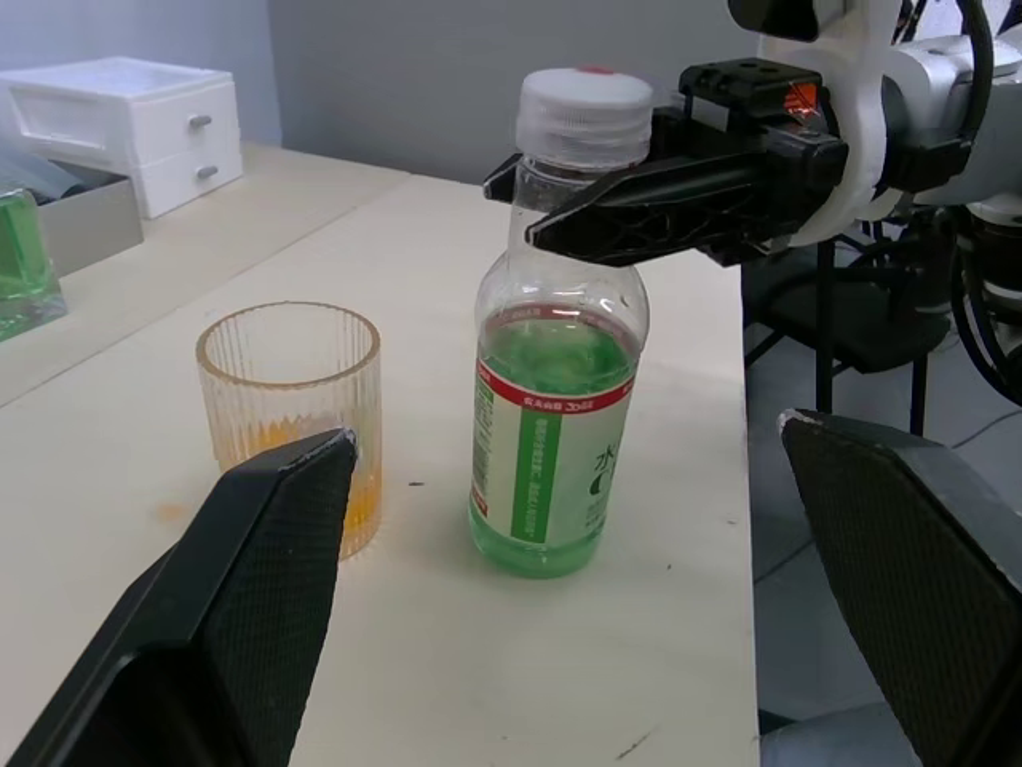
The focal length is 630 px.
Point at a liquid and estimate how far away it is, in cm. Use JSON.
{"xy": [522, 350], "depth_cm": 21.3}
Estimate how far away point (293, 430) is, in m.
0.226
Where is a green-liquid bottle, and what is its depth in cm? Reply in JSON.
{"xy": [562, 320], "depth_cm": 20.4}
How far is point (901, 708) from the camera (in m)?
0.073
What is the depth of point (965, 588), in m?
0.062
